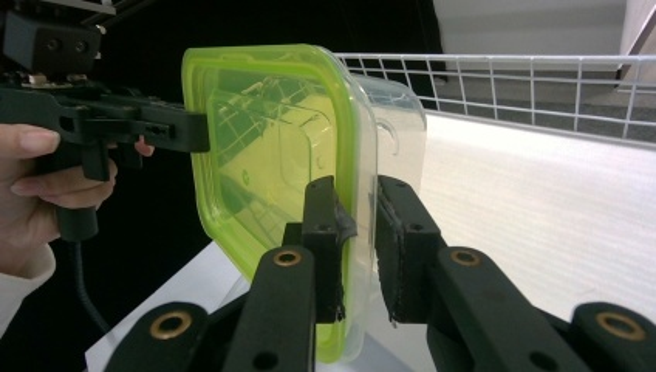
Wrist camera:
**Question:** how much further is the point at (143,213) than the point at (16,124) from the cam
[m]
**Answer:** Roughly 0.965 meters.

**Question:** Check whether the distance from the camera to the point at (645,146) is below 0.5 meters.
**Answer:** Yes

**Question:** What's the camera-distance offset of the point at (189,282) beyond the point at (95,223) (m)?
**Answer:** Estimated 0.312 meters.

